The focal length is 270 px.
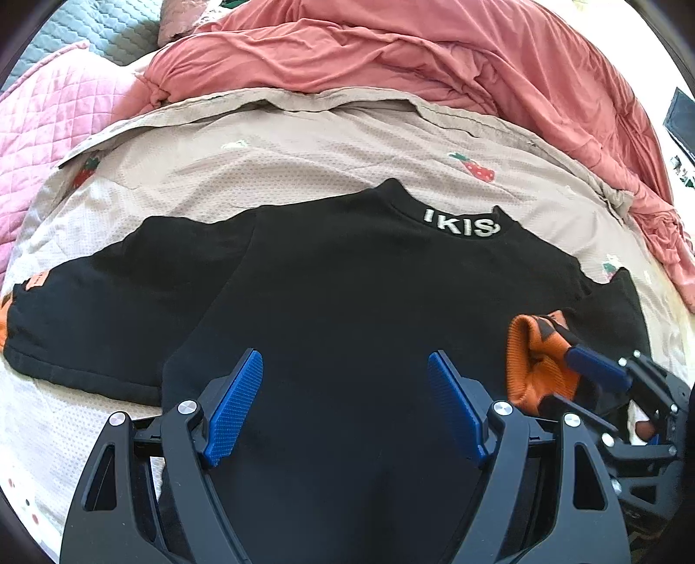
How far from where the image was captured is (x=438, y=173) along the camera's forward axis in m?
0.279

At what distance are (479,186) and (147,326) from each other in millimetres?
367

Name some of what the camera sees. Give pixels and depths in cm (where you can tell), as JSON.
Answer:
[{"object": "red duvet", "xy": [434, 52]}, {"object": "black shirt", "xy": [347, 312], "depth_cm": 17.5}]

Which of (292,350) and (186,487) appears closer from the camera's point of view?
(186,487)

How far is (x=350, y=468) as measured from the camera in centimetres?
12.0

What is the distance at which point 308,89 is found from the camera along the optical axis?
33.7 centimetres

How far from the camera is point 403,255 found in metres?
0.208

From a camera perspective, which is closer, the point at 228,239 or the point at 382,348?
the point at 382,348

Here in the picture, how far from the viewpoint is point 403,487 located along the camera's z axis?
114 mm

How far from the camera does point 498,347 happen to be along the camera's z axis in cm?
17.2

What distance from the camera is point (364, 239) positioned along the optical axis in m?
0.210

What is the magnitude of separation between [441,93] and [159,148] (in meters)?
0.504

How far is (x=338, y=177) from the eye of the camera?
0.251 m

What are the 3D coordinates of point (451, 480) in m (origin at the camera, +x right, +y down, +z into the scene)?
(0.062, 0.114, 0.117)

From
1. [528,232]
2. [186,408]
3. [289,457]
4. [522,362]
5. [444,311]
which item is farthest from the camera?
[528,232]

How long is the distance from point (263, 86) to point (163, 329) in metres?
0.387

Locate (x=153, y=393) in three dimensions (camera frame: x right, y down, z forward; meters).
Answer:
(-0.124, 0.069, 0.129)

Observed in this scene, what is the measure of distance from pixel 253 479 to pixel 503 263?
0.850ft
